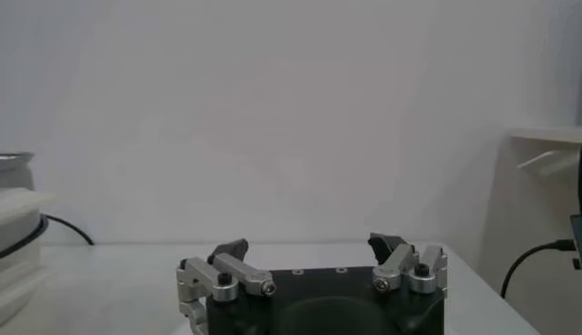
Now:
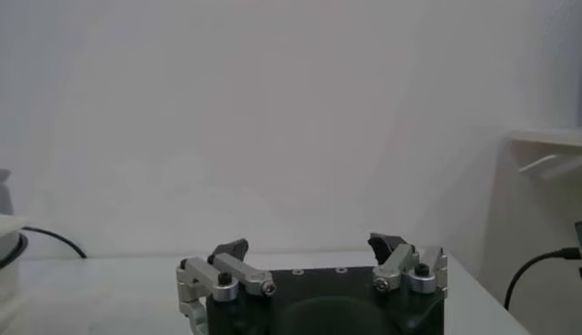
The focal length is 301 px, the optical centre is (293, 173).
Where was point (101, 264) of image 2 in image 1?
[108, 251]
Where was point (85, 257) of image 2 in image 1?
[93, 243]
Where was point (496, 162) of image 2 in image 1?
[496, 158]
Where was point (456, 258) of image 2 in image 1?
[455, 251]
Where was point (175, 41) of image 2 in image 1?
[185, 33]
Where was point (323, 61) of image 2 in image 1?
[330, 56]
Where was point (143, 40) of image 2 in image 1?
[153, 32]
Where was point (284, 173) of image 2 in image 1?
[289, 165]
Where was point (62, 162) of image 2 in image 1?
[71, 150]
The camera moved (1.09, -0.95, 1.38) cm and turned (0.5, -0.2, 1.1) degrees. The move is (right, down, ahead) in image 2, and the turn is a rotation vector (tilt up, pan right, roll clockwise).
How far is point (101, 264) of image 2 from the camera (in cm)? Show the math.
Match in image 1: (108, 251)
Lens distortion: small
Corrected for the turn = (108, 251) rotated by (-0.5, 0.2, -1.1) degrees = (111, 257)
Shift in x = 111 - 101 = 10 px
Pixels from centre = 111 - 293 = -182 px
Depth = (focal length * move right - pixels from centre * move ahead) / shift = (301 * 1.09 - (-182) * 1.38) / 10 = (328.09 - (-251.16)) / 10 = 579.25 / 10 = 57.9 cm
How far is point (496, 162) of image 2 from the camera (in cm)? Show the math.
Match in image 1: (496, 158)
Lens distortion: small
Corrected for the turn = (496, 158) rotated by (-0.5, 0.2, -1.1) degrees = (497, 157)
Shift in y = 157 - 162 = -5 px, too small to triangulate
Depth by eye ≈ 53.0 cm
